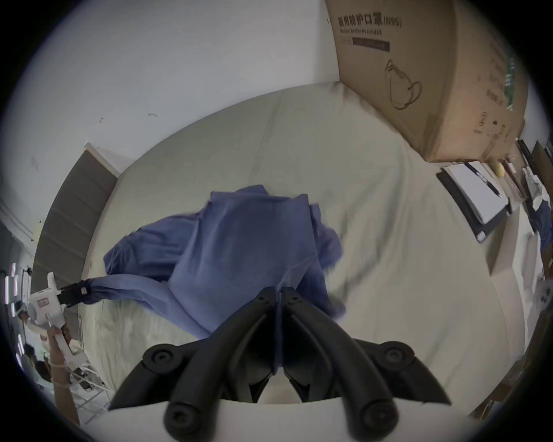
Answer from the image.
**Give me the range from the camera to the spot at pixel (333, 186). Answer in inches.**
The spot at pixel (333, 186) sits about 10.2 inches away.

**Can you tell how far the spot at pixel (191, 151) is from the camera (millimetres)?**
469 millimetres, roughly.

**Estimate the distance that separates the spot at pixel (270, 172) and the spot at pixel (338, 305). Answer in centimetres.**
My estimate is 25.8 centimetres.

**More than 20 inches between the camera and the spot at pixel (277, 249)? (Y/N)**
N

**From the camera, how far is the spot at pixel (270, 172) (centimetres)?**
Roughly 31.2 centimetres from the viewpoint.

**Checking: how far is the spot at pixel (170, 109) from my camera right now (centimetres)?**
Approximately 57.7 centimetres.

